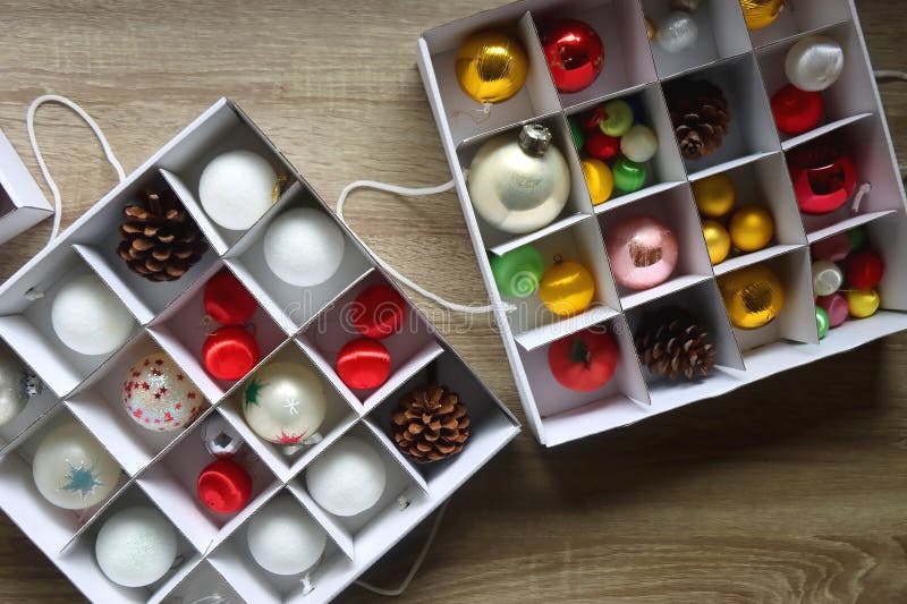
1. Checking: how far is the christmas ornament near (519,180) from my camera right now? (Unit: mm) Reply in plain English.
It's about 685 mm away.
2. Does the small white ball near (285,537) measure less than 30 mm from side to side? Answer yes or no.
No.
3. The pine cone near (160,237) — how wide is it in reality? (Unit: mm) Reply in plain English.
Close to 63 mm.
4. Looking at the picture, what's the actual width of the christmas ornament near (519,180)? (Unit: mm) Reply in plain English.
I'd say 71 mm.
